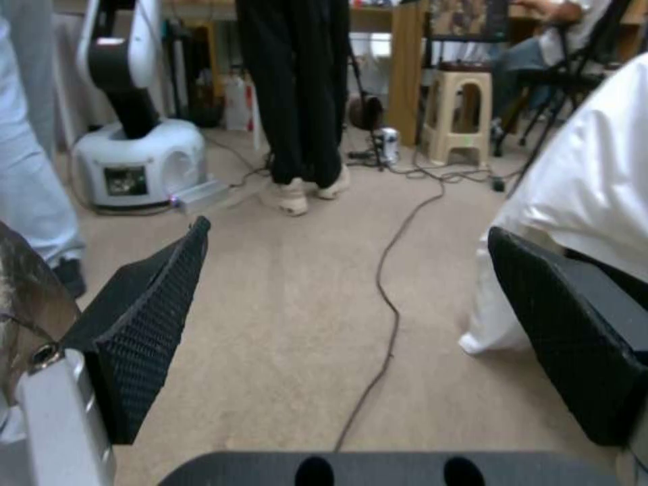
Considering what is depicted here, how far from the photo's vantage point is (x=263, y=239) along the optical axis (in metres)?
1.255

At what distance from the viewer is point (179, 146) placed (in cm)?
143.7

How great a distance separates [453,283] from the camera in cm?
103.4

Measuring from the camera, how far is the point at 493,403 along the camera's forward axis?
0.686 meters

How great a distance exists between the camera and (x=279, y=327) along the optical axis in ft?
2.857

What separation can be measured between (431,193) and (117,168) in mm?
1418

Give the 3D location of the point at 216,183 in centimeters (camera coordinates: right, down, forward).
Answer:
(-52.2, -22.4, 156.8)

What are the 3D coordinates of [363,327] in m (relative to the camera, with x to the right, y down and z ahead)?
(0.099, 0.159, 0.872)

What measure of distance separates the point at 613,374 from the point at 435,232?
129.3cm

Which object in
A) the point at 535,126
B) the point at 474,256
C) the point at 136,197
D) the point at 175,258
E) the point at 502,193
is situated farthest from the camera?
the point at 535,126

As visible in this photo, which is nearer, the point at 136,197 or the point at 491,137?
the point at 136,197

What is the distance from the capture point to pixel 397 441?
624 millimetres

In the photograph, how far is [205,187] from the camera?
1528mm

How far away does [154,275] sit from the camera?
9.2 cm

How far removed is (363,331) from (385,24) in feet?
7.294

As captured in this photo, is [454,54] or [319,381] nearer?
[319,381]

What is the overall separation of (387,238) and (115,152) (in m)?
1.126

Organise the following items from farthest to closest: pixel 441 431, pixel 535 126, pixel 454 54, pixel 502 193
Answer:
1. pixel 535 126
2. pixel 454 54
3. pixel 502 193
4. pixel 441 431

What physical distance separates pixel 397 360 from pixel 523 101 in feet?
6.340

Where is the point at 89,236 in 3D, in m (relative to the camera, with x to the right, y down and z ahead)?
(-0.903, -0.030, 1.248)

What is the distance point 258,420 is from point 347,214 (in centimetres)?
88.5

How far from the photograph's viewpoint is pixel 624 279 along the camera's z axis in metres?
0.557
